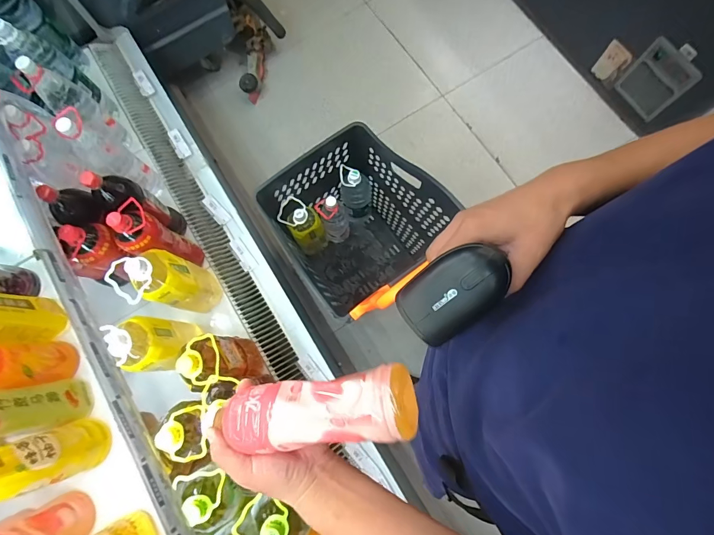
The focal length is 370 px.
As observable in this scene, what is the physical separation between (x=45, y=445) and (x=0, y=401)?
0.07 meters

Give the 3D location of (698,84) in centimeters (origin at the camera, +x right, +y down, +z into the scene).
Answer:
(126.9, -67.8, 137.2)

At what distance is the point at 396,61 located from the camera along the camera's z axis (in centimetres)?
182.2

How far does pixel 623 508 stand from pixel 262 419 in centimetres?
28.4

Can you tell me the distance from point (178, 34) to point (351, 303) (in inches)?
49.26

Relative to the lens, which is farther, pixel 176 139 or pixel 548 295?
pixel 176 139

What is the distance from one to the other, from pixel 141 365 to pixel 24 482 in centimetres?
31.6

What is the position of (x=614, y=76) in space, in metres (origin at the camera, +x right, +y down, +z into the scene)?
(1.157, -0.859, 1.659)

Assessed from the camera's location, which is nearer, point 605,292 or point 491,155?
point 605,292

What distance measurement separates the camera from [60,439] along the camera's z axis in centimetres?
47.8

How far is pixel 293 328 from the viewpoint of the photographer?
1.01 meters

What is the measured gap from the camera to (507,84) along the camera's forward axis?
1773mm

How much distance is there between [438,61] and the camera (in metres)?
1.80

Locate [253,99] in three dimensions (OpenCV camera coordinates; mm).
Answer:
(-510, -832, 1825)

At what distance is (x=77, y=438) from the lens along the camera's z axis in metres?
0.51

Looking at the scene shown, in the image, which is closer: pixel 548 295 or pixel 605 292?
pixel 605 292

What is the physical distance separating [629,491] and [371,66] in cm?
198.8

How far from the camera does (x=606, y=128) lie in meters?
1.70

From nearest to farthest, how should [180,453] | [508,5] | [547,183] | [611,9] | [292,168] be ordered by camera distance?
[547,183], [180,453], [292,168], [611,9], [508,5]

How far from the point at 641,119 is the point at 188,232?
1936 millimetres

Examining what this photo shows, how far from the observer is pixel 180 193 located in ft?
3.65

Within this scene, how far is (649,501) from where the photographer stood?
171 millimetres

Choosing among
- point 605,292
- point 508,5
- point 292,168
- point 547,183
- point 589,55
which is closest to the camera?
point 605,292
